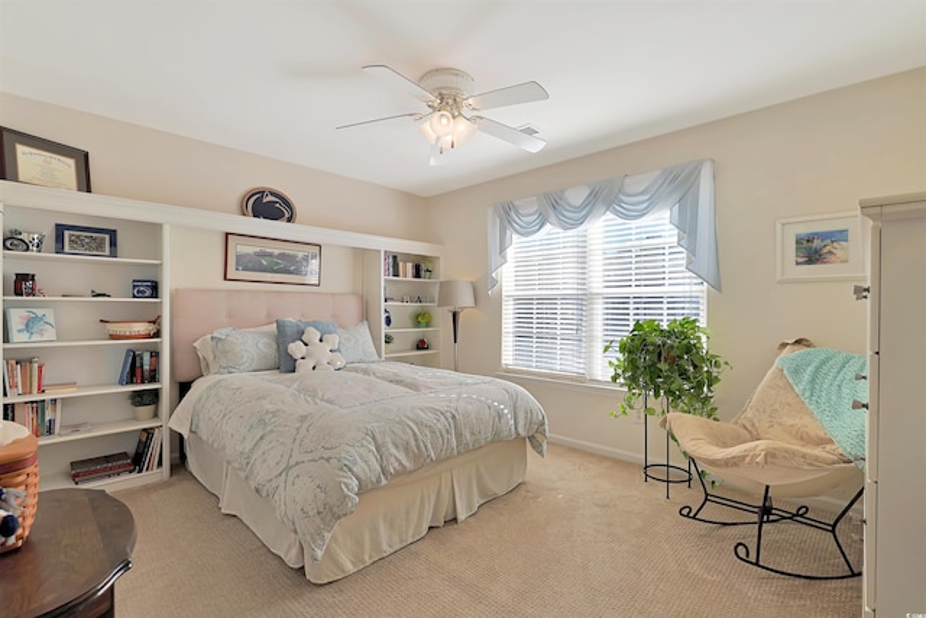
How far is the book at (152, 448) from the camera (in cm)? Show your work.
Edges: (156, 427), (150, 471)
Physical size ≈ 31.4 cm
Size in pixels = √((156 - 150)² + (471 - 427)²) = 44 px
Focal length ≈ 430 px
Distance = focal length · physical size / size in pixels = 430 · 31.4 / 44 = 306.9 cm
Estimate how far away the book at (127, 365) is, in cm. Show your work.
Edges: (131, 349), (124, 385)
Physical size ≈ 25.7 cm
Size in pixels = √((131 - 124)² + (385 - 349)²) = 37 px
Distance = focal length · physical size / size in pixels = 430 · 25.7 / 37 = 298.7 cm
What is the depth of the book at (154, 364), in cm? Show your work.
Edges: (154, 351), (153, 382)
Physical size ≈ 22.7 cm
Size in pixels = √((154 - 153)² + (382 - 351)²) = 31 px
Distance = focal length · physical size / size in pixels = 430 · 22.7 / 31 = 314.9 cm
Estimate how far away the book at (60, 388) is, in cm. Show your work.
Edges: (43, 389), (77, 386)
Physical size ≈ 22.6 cm
Size in pixels = √((77 - 43)² + (389 - 386)²) = 34 px
Distance = focal length · physical size / size in pixels = 430 · 22.6 / 34 = 285.8 cm
